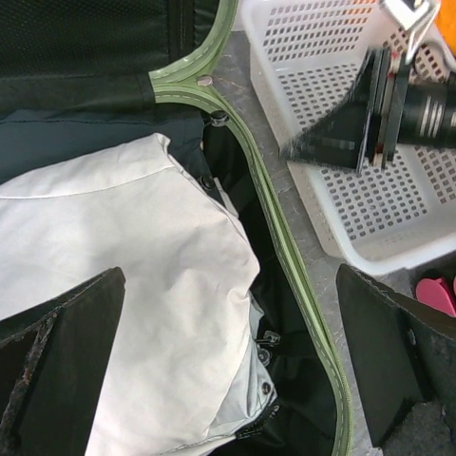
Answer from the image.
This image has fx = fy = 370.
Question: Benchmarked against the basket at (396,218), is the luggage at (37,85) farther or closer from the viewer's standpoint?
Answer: Closer.

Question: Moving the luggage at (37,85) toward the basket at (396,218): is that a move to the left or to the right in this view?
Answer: Right.

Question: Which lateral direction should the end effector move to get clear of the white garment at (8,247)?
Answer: Right.

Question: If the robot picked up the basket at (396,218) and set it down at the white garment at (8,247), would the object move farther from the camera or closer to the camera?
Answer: Closer.

